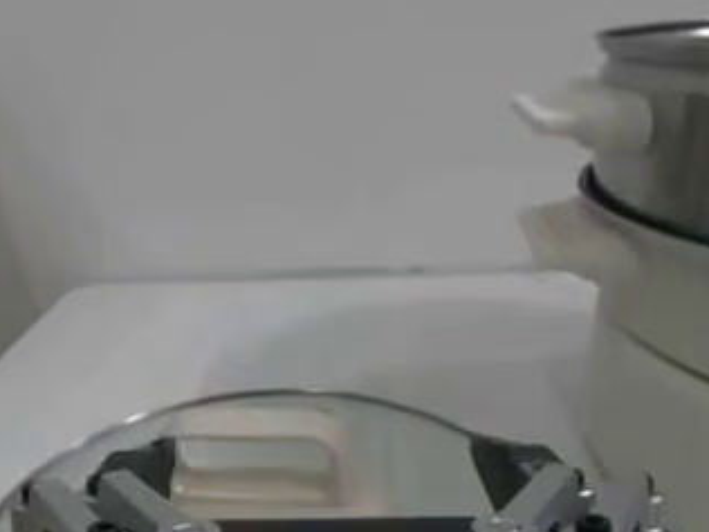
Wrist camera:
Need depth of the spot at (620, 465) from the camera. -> The depth is 37.0 centimeters.
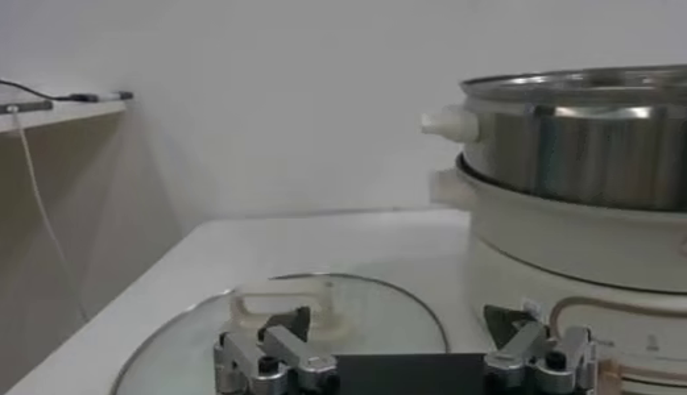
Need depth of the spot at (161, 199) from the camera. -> The depth is 78.6 centimeters.
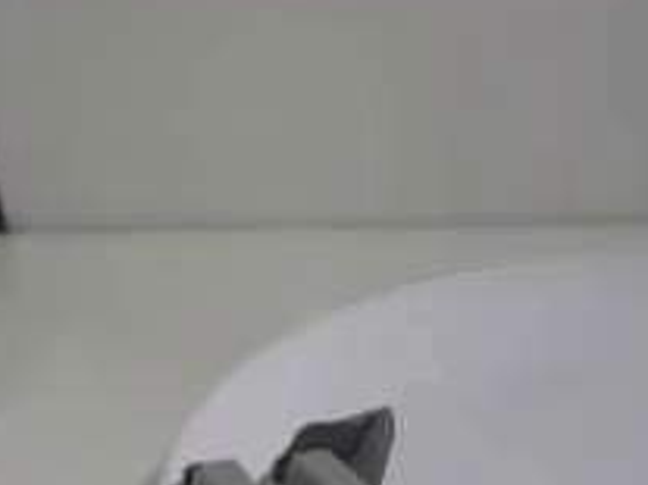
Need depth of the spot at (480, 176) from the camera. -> The depth is 63.3 centimeters.
